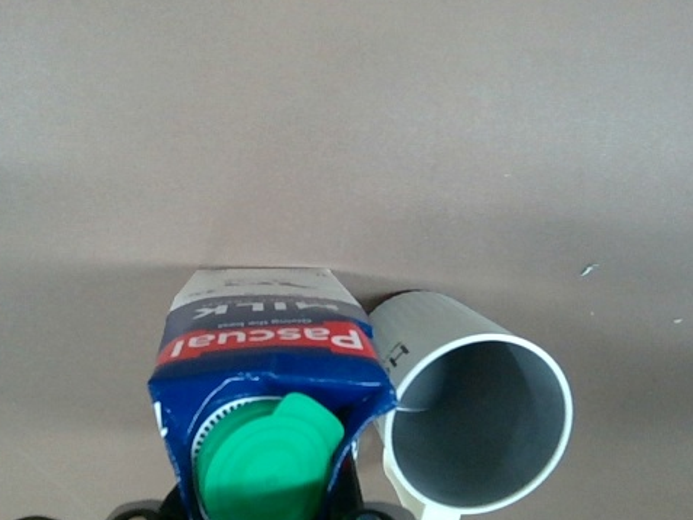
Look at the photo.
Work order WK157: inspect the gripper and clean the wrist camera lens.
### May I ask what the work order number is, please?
WK157

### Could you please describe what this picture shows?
A blue Pascual milk carton with a green cap stands next to a white mug on a plain brownish-grey surface.

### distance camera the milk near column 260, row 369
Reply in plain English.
Measured from the camera, the milk near column 260, row 369 is 128 millimeters away.

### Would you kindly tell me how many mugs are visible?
There is one mug in view.

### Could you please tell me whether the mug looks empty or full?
The mug looks empty.

